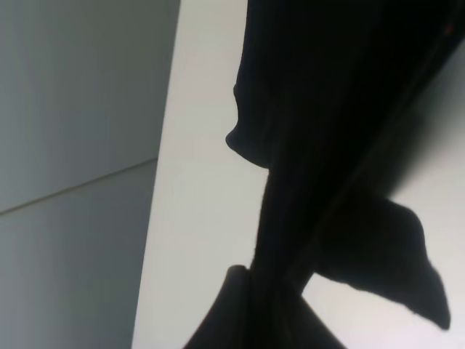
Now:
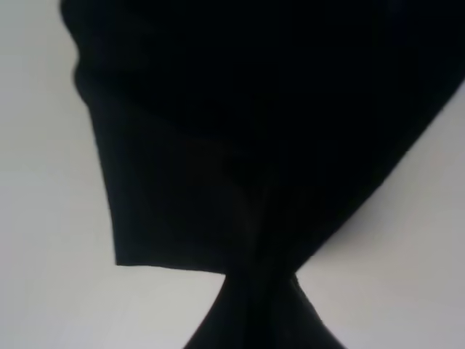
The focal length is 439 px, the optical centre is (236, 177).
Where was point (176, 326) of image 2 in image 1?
out of view
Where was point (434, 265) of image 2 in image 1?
out of view
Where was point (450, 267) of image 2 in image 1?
out of view
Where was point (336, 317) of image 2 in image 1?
out of view
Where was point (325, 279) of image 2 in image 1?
out of view
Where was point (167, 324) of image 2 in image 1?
out of view
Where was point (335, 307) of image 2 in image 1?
out of view
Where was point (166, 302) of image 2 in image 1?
out of view
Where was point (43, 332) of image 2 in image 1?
out of view
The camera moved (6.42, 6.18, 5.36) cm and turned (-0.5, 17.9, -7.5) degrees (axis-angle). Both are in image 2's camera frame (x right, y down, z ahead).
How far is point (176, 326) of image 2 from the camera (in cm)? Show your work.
Match in image 1: out of view, so can't triangulate
Estimated depth ≈ 32.5 cm
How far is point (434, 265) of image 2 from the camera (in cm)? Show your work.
Match in image 1: out of view, so can't triangulate
Estimated depth ≈ 25.1 cm
